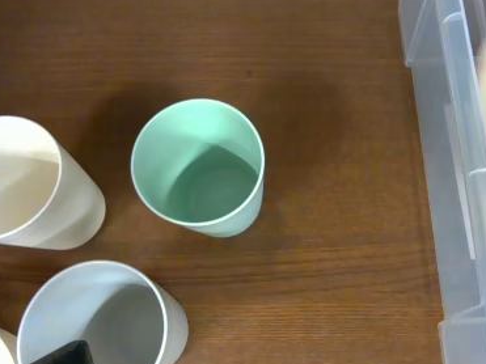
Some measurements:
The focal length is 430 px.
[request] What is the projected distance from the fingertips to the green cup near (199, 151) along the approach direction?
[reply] 0.222 m in the pointing direction.
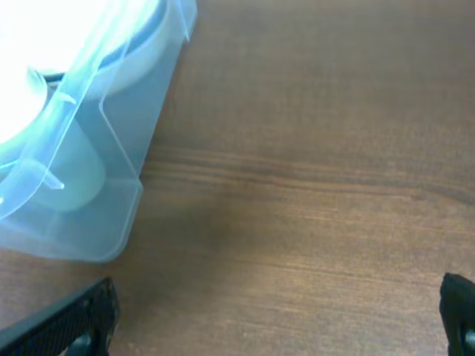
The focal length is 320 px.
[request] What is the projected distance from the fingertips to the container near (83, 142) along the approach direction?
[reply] 0.166 m in the pointing direction.
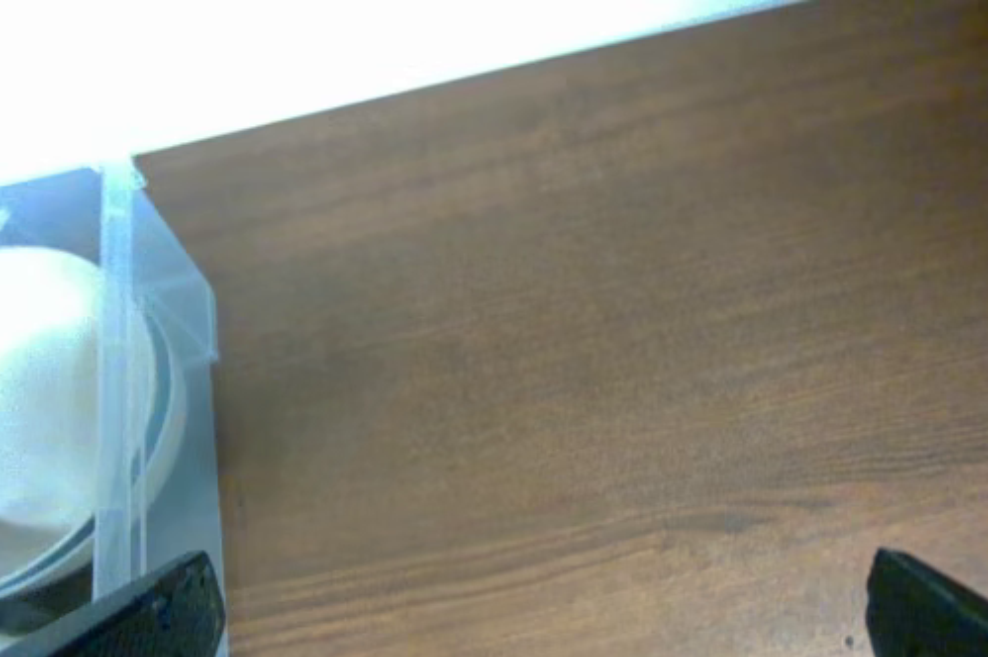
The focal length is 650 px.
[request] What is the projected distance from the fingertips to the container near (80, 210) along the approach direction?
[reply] 0.327 m in the pointing direction.
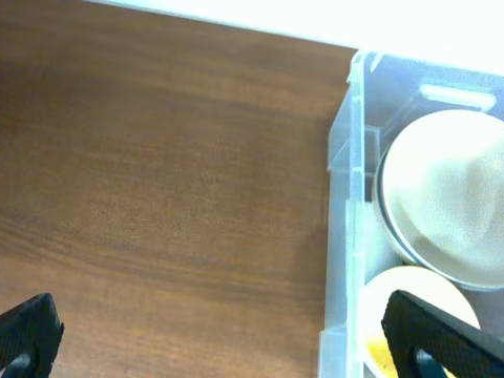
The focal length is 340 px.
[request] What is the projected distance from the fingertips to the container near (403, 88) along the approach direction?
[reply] 0.350 m in the pointing direction.
